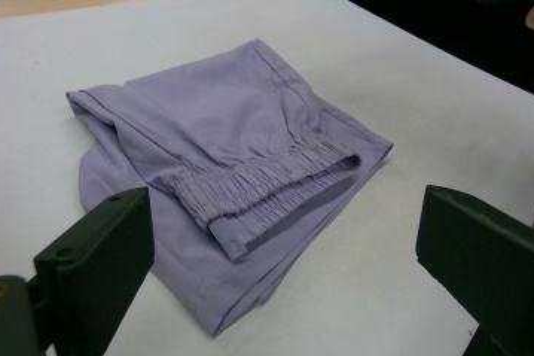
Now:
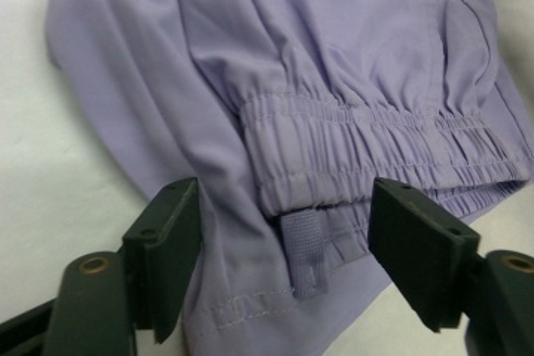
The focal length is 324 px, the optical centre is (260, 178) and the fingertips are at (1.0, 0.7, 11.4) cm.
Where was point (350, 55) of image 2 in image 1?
[228, 145]
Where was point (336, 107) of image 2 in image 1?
[225, 171]
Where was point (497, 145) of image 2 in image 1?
[329, 146]
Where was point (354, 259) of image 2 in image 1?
[263, 233]
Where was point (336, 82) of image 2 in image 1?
[220, 160]
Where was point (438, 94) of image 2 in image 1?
[287, 138]
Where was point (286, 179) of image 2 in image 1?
[202, 208]
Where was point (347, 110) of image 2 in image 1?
[231, 170]
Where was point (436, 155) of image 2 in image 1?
[290, 167]
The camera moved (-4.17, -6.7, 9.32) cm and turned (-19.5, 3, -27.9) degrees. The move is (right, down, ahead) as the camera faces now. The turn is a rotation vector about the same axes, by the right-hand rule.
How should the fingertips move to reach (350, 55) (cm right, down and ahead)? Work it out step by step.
Match in image 1: (228, 145)
Lens distortion: small
Corrected for the turn = (228, 145) rotated by (19.5, -3, 27.9) degrees = (257, 11)
Shift in x = 257 - 350 = -93 px
Pixels from centre = 257 - 260 = -3 px
Depth = (focal length * move right - pixels from centre * move ahead) / shift = (324 * (-4.17) - (-3) * 9.32) / (-93) = (-1351.08 - (-27.96)) / (-93) = -1323.12 / (-93) = 14.2 cm
Right of the camera = (x - centre x) * depth / focal length = (350 - 260) * 14.2 / 324 = 3.9 cm
Down from the camera = (y - centre y) * depth / focal length = (55 - 178) * 14.2 / 324 = -5.4 cm
Offset = (right, down, depth) - fingertips = (3.9, -5.4, 14.2) - (1.0, 0.7, 11.4) = (2.9, -6.1, 2.8) cm
Between the fingers? no
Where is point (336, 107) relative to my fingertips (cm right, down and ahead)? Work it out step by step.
Match in image 1: (225, 171)
Lens distortion: small
Corrected for the turn = (225, 171) rotated by (19.5, -3, 27.9) degrees = (241, 38)
Shift in x = 241 - 336 = -95 px
Pixels from centre = 241 - 260 = -19 px
Depth = (focal length * move right - pixels from centre * move ahead) / shift = (324 * (-4.17) - (-19) * 9.32) / (-95) = (-1351.08 - (-177.08)) / (-95) = -1174 / (-95) = 12.4 cm
Right of the camera = (x - centre x) * depth / focal length = (336 - 260) * 12.4 / 324 = 2.9 cm
Down from the camera = (y - centre y) * depth / focal length = (107 - 178) * 12.4 / 324 = -2.7 cm
Offset = (right, down, depth) - fingertips = (2.9, -2.7, 12.4) - (1.0, 0.7, 11.4) = (1.9, -3.4, 1.0) cm
Between the fingers? no
